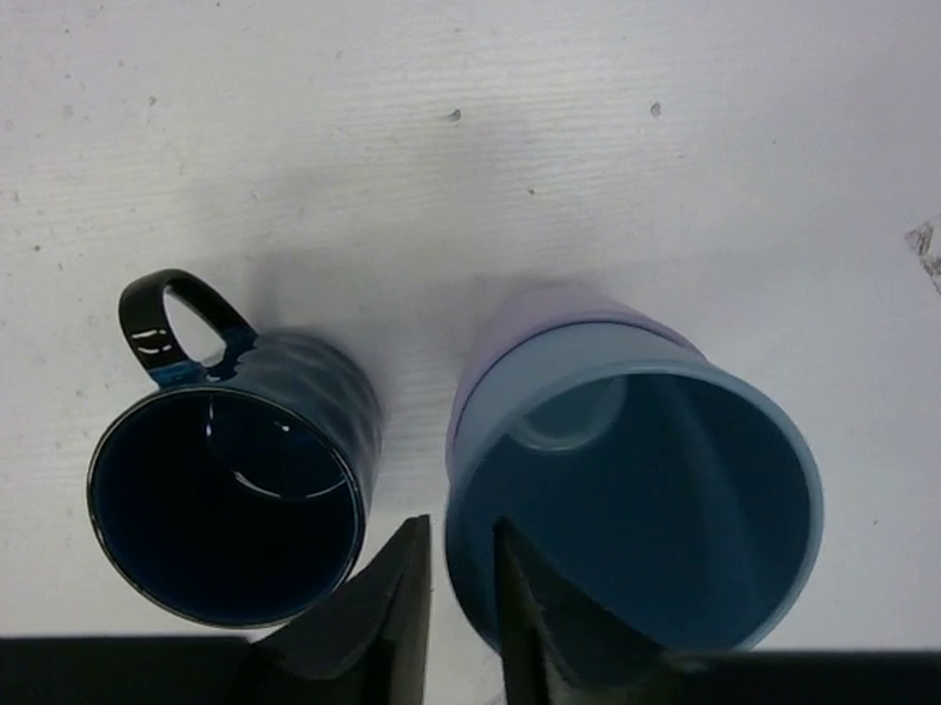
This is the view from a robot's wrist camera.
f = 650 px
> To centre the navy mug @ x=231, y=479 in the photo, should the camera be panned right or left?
left
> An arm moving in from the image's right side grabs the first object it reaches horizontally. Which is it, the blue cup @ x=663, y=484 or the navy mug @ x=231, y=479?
the blue cup
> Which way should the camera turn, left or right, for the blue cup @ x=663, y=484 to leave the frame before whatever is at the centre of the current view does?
left
